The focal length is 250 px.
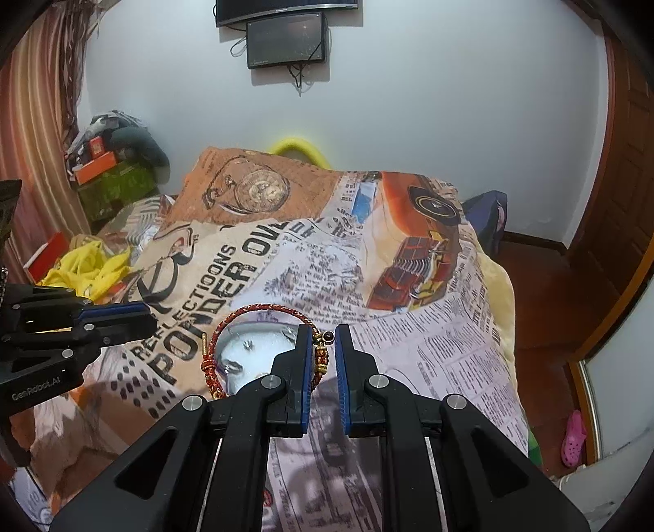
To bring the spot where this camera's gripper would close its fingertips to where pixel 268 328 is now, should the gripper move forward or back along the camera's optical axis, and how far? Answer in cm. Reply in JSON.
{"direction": "forward", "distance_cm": 11.7}

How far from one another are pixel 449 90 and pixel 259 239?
128.6 centimetres

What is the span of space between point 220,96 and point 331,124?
2.192ft

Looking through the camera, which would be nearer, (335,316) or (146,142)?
(335,316)

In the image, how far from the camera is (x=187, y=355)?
243mm

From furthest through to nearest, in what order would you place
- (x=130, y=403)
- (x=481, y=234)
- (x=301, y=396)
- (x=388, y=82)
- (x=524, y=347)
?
(x=481, y=234) > (x=388, y=82) > (x=524, y=347) > (x=130, y=403) > (x=301, y=396)

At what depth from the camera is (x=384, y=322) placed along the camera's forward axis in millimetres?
277

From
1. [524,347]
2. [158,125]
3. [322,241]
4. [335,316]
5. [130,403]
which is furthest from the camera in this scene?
[158,125]

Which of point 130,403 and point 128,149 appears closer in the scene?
point 130,403

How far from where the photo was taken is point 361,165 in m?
1.304

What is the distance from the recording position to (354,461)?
0.518ft

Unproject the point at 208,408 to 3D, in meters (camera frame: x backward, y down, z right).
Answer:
(-0.066, 0.044, -0.035)

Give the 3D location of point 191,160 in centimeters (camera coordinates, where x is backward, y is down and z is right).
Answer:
(-138.2, -71.8, -82.9)

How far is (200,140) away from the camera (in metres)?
1.292

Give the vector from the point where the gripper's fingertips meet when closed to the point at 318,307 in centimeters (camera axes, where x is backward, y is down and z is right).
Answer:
(-17.1, 0.8, -0.2)

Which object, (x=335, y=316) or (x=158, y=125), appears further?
(x=158, y=125)

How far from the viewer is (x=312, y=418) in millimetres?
194

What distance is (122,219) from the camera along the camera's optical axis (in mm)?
896

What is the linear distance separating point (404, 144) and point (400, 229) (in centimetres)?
93.7

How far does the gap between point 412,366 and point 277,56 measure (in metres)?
1.353

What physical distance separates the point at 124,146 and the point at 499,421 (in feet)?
6.157

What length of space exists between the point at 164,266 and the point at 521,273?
174.8 cm

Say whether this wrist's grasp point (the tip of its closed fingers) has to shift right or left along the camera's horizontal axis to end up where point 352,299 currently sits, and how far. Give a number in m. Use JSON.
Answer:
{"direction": "right", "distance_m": 0.041}

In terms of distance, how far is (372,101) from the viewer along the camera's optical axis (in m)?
1.058

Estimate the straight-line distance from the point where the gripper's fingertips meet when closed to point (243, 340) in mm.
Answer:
137

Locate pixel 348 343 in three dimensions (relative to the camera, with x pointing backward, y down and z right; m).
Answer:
(-0.103, 0.031, 0.013)

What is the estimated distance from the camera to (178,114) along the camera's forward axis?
1177mm
